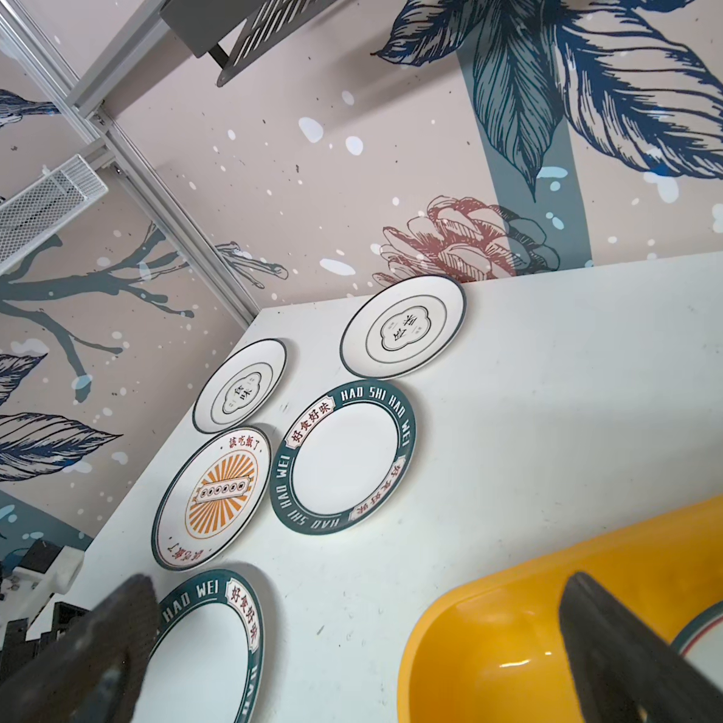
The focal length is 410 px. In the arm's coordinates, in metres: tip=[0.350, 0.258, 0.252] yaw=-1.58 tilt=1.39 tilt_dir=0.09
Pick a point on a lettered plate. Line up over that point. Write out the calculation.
Lettered plate: pixel (200, 682)
Where the gripper would land: below the picture
Gap right in the picture ≈ -0.287 m
Gap up in the picture ≈ 0.075 m
Picture right, in the arm's axes = (cos(yaw), sin(yaw)) = (cos(-1.58), sin(-1.58)) = (-0.009, -1.000)
Picture up, in the arm's axes = (-sin(yaw), cos(yaw)) = (1.000, -0.009)
Move = gap right · picture right + gap up · picture up = -0.287 · (-0.009, -1.000) + 0.075 · (1.000, -0.009) = (0.078, 0.286) m
Target = tip + move = (0.350, 0.258) + (0.078, 0.286) = (0.428, 0.544) m
Length of the move = √(0.078² + 0.286²) = 0.296 m
Already lined up (within 0.02 m)? 0.296 ≥ 0.02, so no
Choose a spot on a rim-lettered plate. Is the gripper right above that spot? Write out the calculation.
Rim-lettered plate: pixel (346, 449)
Where the gripper would land: below the picture
Gap right in the picture ≈ -0.136 m
Gap up in the picture ≈ 0.260 m
Picture right, in the arm's axes = (cos(yaw), sin(yaw)) = (cos(-1.58), sin(-1.58)) = (-0.009, -1.000)
Picture up, in the arm's axes = (-sin(yaw), cos(yaw)) = (1.000, -0.009)
Move = gap right · picture right + gap up · picture up = -0.136 · (-0.009, -1.000) + 0.260 · (1.000, -0.009) = (0.261, 0.134) m
Target = tip + move = (0.350, 0.258) + (0.261, 0.134) = (0.611, 0.392) m
Length of the move = √(0.261² + 0.134²) = 0.293 m
Lined up (within 0.02 m)? 0.293 ≥ 0.02, so no
